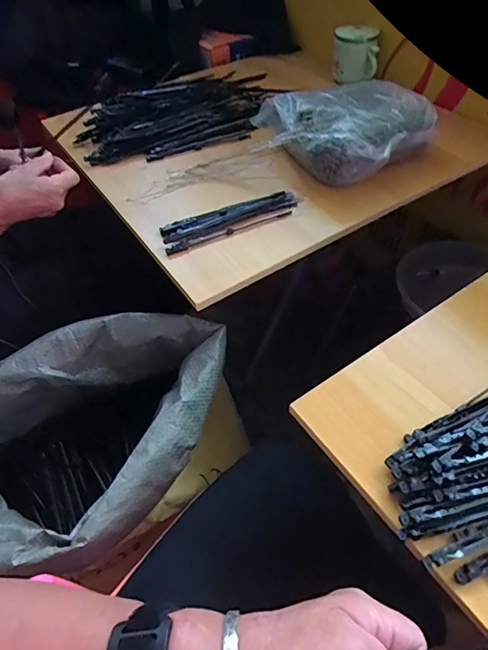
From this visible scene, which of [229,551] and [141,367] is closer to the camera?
[229,551]

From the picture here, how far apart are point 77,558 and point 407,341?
400 millimetres

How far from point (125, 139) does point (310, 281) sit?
40.9cm

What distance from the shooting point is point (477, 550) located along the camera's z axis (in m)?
0.297

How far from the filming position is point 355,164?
1.886 ft

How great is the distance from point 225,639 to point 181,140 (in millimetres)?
663

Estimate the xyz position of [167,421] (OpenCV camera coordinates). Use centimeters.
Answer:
(-8.8, 11.1, 48.7)

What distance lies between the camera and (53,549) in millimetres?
424

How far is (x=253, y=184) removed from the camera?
648 millimetres

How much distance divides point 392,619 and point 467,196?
0.763m

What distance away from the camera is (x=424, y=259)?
0.765 m

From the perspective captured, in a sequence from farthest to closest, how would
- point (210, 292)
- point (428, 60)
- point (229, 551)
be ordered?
point (428, 60) > point (210, 292) > point (229, 551)

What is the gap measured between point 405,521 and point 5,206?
557 millimetres

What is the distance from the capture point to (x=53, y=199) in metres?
0.548

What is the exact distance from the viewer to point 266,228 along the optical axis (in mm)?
553

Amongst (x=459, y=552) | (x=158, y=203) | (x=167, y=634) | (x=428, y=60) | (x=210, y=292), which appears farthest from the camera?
(x=428, y=60)

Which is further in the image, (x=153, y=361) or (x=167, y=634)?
(x=153, y=361)

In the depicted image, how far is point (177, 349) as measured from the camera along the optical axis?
61.1 centimetres

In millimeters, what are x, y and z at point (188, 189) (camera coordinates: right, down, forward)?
(-83, -201, 631)

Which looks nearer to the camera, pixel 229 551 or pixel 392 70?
pixel 229 551

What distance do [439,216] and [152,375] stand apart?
0.791 m

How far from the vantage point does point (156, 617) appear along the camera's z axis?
0.810 ft

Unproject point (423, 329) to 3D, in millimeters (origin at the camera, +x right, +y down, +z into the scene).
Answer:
(182, 5, 433)
